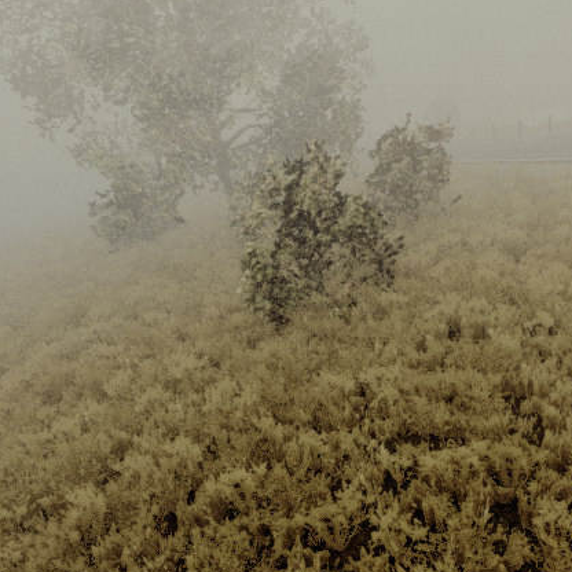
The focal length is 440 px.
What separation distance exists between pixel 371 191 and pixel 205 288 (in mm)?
6484

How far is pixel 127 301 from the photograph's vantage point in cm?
1290

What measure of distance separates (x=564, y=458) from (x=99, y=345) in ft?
29.3

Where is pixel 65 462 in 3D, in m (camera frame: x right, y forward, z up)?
(-2.78, 5.57, -2.26)

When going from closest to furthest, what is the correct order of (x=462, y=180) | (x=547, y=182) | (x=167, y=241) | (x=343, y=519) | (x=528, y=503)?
(x=343, y=519), (x=528, y=503), (x=547, y=182), (x=462, y=180), (x=167, y=241)

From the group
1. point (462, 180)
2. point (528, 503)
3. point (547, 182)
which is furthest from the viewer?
point (462, 180)

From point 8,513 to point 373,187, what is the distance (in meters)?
13.3

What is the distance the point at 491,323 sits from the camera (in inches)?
263

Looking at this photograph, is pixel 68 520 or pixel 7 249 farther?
pixel 7 249

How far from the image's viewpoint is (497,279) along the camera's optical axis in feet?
27.6

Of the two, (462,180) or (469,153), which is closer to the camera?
(462,180)

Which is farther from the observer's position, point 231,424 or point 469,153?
point 469,153

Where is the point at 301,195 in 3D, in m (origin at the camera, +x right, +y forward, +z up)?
(0.32, 8.21, 1.58)

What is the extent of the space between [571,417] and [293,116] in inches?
638

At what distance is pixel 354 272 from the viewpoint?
33.2 ft

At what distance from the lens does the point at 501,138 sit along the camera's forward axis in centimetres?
2993

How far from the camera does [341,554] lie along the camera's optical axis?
391 cm

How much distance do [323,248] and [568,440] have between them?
20.4 ft

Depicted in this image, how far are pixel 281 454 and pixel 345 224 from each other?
4626 mm

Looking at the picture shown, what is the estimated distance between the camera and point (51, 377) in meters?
8.54

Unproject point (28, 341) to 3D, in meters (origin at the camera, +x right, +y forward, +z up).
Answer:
(-7.00, 12.49, -1.60)

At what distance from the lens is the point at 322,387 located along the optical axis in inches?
219
